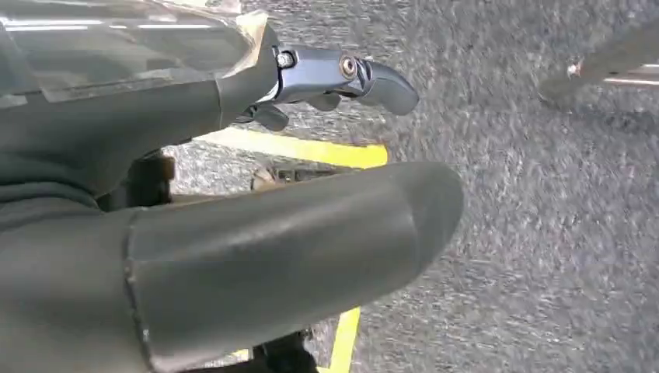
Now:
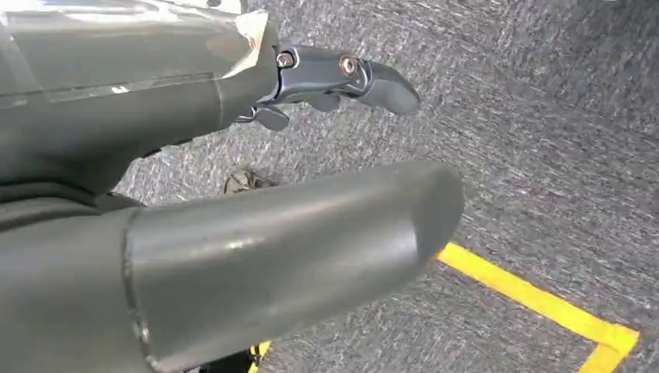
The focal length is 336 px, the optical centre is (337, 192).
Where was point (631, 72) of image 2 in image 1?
out of view
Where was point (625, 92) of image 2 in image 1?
out of view
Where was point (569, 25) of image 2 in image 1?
out of view
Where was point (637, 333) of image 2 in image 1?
out of view
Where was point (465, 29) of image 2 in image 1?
out of view
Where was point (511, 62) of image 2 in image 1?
out of view
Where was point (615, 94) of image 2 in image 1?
out of view
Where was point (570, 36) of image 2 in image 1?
out of view
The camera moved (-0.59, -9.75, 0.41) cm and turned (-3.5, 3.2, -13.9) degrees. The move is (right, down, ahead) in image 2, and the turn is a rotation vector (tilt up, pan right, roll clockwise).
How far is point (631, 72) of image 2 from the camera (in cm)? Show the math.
Match in image 1: out of view, so can't triangulate
Depth ≈ 44.9 cm
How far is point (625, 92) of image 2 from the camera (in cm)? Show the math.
Match in image 1: out of view, so can't triangulate
Depth ≈ 45.2 cm
